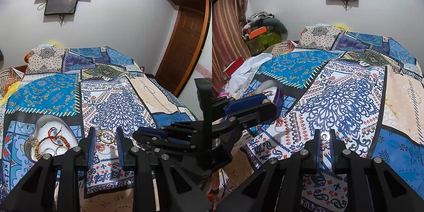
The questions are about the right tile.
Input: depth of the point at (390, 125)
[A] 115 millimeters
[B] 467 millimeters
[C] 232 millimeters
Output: [A]
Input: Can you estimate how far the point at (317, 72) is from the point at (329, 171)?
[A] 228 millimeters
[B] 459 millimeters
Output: [A]
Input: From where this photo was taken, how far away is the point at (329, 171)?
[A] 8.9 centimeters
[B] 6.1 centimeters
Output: [A]
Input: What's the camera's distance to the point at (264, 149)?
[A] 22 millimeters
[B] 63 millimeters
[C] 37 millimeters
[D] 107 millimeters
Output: [D]
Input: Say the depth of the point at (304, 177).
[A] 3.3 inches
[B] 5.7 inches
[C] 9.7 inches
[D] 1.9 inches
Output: [A]
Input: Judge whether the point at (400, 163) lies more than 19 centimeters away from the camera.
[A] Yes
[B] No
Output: [B]
